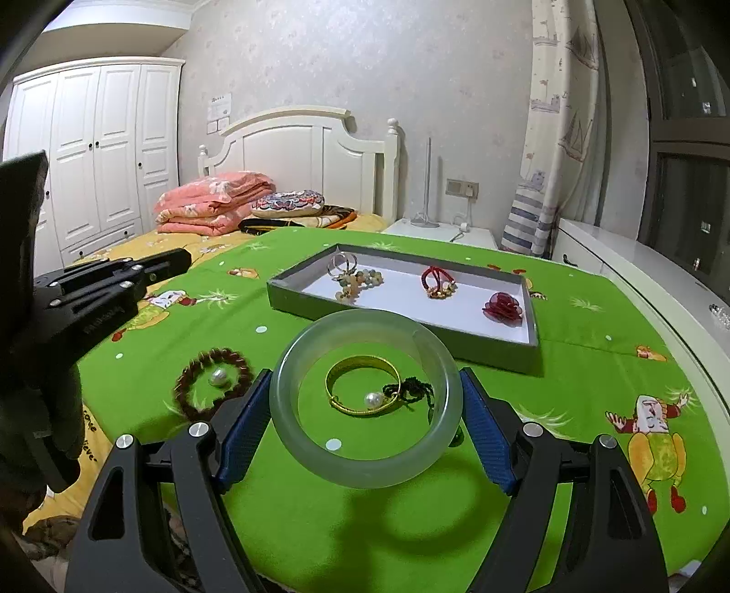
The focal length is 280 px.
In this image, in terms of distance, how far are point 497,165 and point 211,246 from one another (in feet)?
4.711

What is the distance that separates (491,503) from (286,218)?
1.267 metres

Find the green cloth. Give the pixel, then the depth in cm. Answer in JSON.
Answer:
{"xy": [592, 365], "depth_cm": 22.4}

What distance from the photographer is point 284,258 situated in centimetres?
47.4

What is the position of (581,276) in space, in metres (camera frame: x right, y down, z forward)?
(0.429, -0.051, 0.444)

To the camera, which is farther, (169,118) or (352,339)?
(169,118)

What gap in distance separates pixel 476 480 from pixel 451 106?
1.541 meters

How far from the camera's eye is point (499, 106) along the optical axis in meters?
1.051

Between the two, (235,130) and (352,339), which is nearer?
(352,339)

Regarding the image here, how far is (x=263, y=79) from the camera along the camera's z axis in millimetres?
1351

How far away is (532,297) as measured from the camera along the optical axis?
36.0 cm

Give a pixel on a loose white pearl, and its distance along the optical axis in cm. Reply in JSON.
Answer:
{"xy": [218, 377], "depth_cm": 21.2}

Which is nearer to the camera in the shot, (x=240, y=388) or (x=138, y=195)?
(x=240, y=388)

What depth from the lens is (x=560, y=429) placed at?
0.165 metres

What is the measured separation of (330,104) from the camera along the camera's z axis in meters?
1.335

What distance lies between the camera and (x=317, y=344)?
11.9cm

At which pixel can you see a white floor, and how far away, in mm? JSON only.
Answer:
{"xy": [473, 315], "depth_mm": 311}

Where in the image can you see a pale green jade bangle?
(365,398)

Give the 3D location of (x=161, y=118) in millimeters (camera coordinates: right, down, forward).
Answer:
(-1721, -1530, 1497)

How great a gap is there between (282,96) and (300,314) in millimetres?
1760

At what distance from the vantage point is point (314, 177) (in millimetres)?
1543
